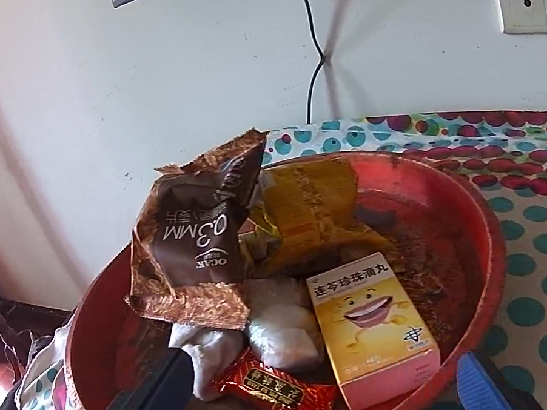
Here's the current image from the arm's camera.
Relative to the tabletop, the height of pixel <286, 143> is 1.6 cm.
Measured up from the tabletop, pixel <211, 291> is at 5.3 cm.
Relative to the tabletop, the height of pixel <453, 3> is 16.3 cm.
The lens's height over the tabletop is 17.6 cm.
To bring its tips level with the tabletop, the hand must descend 7.4 cm.
